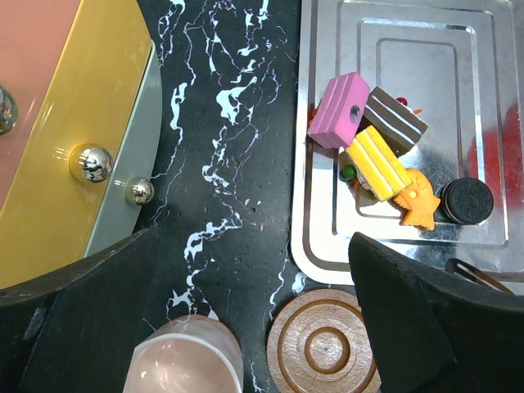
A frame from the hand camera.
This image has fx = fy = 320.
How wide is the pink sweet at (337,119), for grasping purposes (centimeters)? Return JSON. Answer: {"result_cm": 4}
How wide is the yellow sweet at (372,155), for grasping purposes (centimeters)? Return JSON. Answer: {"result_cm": 3}
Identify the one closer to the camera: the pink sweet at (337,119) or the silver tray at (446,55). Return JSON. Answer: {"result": "pink sweet"}
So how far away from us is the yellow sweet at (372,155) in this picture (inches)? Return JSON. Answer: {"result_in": 11}
